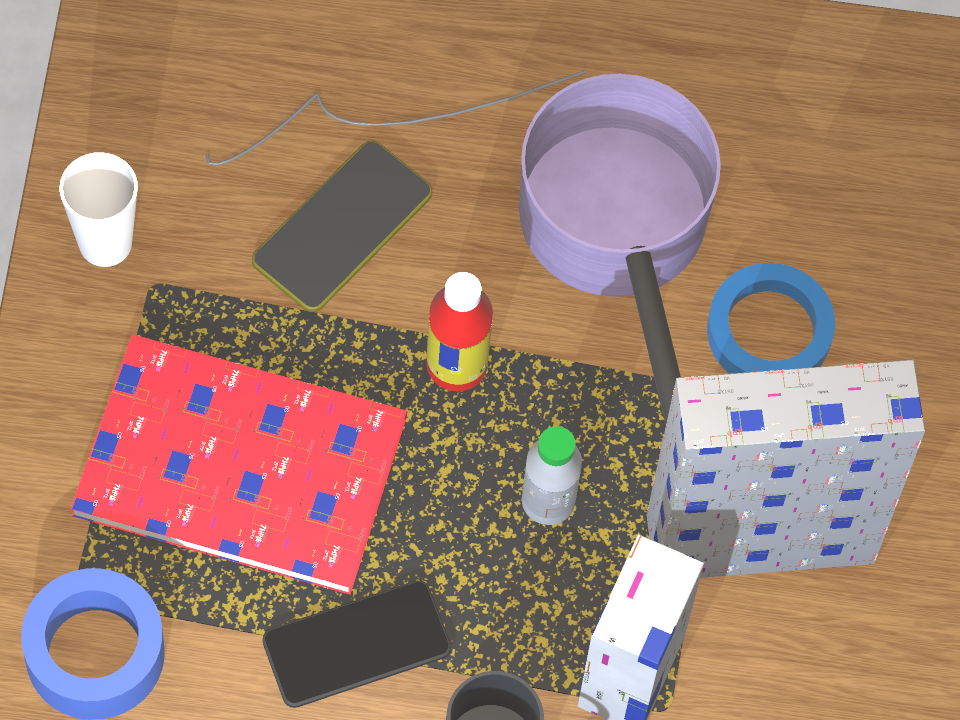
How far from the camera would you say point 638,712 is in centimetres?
305.6

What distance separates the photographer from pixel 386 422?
3.185 meters

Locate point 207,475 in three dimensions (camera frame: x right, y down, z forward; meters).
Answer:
(-0.228, 0.097, 3.159)

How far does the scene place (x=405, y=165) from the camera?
3292 millimetres

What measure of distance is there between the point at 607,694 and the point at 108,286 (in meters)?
0.574

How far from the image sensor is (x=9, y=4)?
4.152 meters

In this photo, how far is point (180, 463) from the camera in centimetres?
316.3

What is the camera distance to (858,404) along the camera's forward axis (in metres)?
2.905

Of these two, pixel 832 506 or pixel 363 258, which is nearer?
pixel 832 506

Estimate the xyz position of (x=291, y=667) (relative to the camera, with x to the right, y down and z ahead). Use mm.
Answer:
(-155, 253, 3104)

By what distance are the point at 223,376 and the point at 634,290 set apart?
35.6 centimetres

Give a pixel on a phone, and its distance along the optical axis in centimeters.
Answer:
(356, 643), 311.5 centimeters

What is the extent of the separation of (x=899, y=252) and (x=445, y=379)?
1.378 feet

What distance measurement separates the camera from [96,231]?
3.171m

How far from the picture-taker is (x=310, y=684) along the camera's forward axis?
10.167 ft

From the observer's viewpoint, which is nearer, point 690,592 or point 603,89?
point 690,592

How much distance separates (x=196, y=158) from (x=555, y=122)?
1.038 feet
